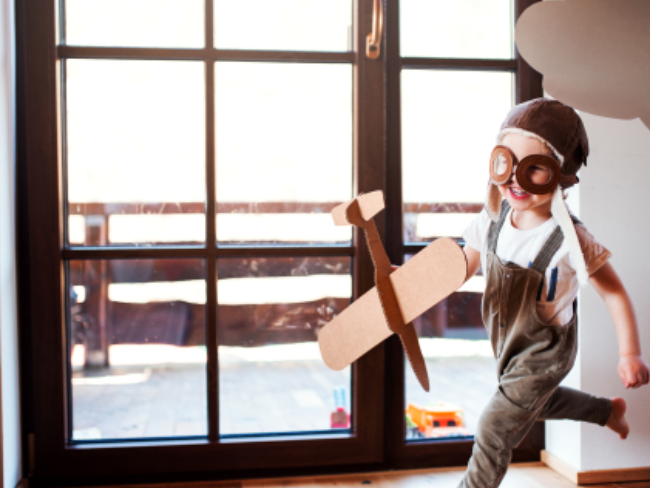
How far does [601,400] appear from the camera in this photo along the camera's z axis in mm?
1509

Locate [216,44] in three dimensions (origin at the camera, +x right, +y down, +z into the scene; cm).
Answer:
(-27, -50, 174)

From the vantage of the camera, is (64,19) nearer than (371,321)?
No

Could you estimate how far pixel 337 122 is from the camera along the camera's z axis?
1.79 m

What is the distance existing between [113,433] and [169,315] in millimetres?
332

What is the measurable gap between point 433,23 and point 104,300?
1111mm

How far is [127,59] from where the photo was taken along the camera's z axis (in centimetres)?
173

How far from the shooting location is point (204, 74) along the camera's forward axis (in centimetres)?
174

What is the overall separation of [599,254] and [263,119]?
90cm

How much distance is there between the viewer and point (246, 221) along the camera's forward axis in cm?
177

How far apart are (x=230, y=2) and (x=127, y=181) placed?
0.52 metres

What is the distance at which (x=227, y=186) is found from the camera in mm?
1760

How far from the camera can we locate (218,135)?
1754mm

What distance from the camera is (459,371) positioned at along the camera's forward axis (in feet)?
6.18

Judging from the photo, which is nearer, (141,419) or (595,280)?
(595,280)

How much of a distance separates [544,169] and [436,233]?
0.63 meters

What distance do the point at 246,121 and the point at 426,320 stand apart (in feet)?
2.35

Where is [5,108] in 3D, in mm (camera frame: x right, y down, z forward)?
(-724, -306, 1606)

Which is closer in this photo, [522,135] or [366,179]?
[522,135]

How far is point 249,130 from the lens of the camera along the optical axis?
1765 mm

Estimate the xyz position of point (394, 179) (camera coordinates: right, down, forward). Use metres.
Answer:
(0.18, -0.17, 1.77)
